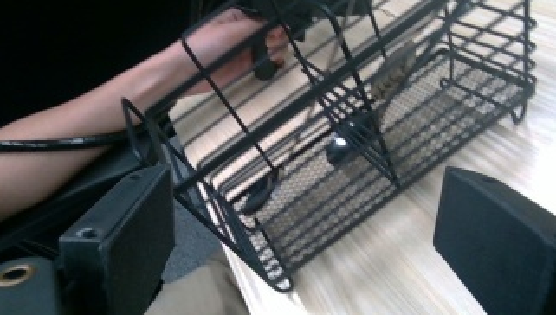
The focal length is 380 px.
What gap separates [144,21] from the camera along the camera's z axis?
1056 mm

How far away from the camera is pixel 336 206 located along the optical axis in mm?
256

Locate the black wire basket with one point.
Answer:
(385,115)

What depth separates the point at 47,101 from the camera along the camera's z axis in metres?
1.075

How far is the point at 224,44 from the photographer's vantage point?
0.353 meters

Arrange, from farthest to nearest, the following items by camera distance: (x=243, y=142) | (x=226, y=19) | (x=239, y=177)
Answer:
(x=226, y=19), (x=239, y=177), (x=243, y=142)

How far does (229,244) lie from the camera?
0.661 feet

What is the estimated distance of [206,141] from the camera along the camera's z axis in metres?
0.395

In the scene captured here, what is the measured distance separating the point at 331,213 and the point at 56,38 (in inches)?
40.58

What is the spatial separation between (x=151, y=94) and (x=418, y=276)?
0.948 feet

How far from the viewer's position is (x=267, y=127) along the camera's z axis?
6.24 inches

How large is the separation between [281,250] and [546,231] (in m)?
0.210

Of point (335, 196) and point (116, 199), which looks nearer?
point (116, 199)

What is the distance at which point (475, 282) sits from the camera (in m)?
0.086

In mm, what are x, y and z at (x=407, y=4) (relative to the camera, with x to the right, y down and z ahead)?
(136, -161, 397)

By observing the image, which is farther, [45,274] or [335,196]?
[335,196]

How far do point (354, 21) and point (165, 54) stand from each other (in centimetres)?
19.8

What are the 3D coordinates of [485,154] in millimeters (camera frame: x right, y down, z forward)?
(137, -2, 251)
